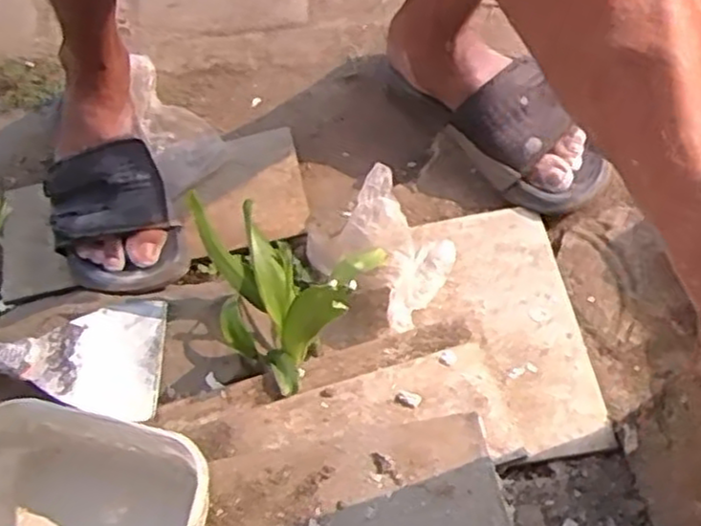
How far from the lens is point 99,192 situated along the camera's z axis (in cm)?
66.5

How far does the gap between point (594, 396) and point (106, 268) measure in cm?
42.5

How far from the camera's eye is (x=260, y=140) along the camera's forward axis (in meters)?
0.750

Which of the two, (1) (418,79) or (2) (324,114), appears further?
(2) (324,114)

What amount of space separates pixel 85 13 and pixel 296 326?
298mm

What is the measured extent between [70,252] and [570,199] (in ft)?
1.493

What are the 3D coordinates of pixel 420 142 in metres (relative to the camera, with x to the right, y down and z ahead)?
(0.070, -0.122, 0.764)

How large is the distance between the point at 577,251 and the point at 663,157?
479mm

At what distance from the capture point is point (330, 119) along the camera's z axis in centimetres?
79.4

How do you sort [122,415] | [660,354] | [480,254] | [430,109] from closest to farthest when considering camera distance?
[122,415], [660,354], [480,254], [430,109]

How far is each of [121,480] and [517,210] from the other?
407 mm

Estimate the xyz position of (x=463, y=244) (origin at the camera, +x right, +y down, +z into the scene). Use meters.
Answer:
(0.100, -0.017, 0.670)

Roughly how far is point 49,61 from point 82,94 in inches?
7.62

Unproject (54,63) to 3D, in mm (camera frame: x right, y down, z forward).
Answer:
(-327, -221, 814)

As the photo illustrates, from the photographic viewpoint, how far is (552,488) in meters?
0.551

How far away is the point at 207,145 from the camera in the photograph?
29.41 inches

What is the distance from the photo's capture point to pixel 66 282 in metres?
0.694

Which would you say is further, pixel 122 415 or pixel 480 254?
pixel 480 254

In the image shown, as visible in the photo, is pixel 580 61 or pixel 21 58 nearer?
pixel 580 61

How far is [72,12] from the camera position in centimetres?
58.2

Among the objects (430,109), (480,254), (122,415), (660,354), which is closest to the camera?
(122,415)

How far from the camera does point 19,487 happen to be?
46.9 cm

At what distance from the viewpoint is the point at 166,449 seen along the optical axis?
1.431 ft
